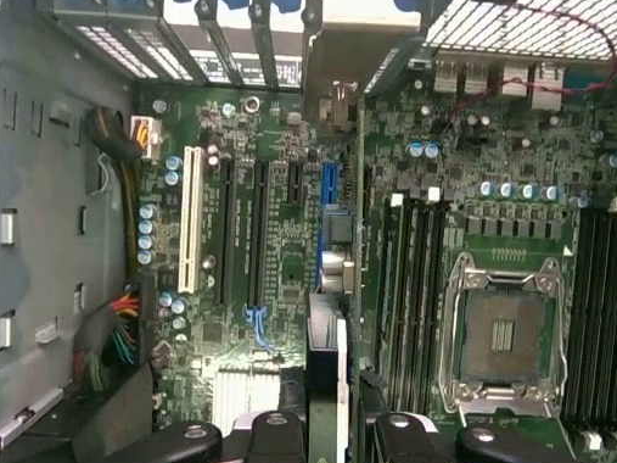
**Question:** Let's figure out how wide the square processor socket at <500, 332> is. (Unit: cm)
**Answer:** 7.8

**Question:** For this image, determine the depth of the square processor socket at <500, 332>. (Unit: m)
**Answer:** 0.302

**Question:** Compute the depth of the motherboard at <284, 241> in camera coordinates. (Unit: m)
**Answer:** 0.296

